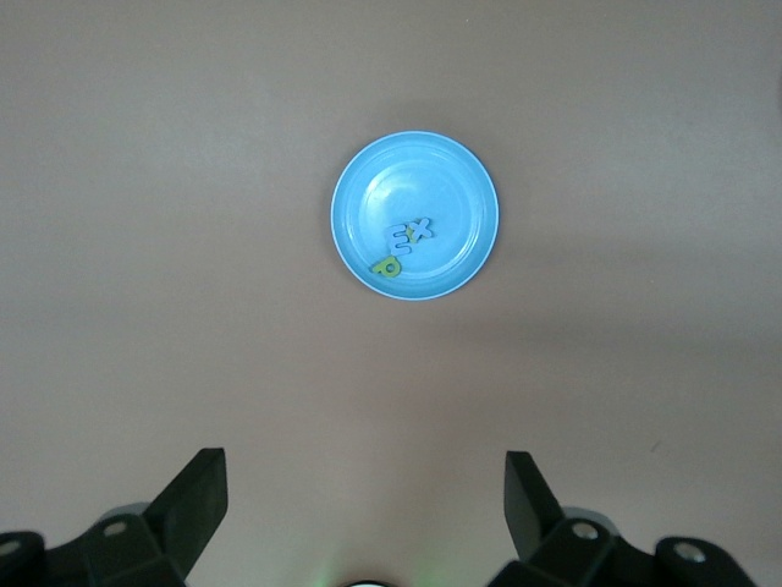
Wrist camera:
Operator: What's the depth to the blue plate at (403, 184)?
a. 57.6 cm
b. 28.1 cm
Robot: a
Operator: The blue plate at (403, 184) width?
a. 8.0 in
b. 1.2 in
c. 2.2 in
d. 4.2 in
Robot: a
